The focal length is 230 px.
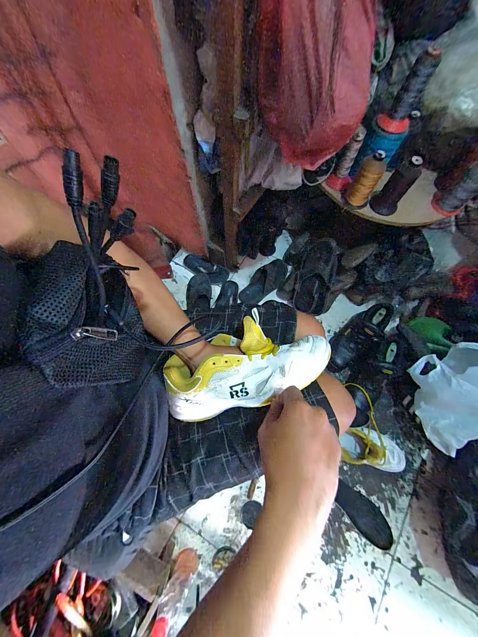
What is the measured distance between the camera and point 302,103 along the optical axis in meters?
0.438

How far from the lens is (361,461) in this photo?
0.701m

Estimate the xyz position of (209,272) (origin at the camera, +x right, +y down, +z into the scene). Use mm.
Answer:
(-125, -193, 973)

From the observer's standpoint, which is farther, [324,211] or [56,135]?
[324,211]

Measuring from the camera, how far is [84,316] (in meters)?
0.224

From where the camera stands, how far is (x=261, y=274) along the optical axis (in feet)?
3.286

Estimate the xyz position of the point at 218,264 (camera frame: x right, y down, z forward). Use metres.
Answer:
(-0.084, -0.228, 0.969)

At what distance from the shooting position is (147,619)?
1.601 feet

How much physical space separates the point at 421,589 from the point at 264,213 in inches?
49.24

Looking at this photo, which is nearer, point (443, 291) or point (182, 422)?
point (182, 422)

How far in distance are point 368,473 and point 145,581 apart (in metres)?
0.689

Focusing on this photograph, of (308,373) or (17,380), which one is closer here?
(17,380)

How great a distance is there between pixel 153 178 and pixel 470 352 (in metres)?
1.066

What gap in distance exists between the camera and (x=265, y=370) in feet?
1.128

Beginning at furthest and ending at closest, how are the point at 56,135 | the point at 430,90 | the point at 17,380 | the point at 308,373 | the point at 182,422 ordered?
the point at 430,90 > the point at 56,135 > the point at 182,422 > the point at 308,373 > the point at 17,380

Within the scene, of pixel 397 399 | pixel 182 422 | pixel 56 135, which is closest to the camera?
pixel 182 422

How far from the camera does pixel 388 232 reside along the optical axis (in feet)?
2.492

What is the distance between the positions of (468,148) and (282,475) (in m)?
0.938

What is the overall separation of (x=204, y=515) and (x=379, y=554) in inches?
21.03

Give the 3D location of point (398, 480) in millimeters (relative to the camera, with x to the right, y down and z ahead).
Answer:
(521, 529, 757)

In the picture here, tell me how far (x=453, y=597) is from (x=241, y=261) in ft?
4.073

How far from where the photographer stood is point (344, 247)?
0.855 meters

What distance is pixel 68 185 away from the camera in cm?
15.2
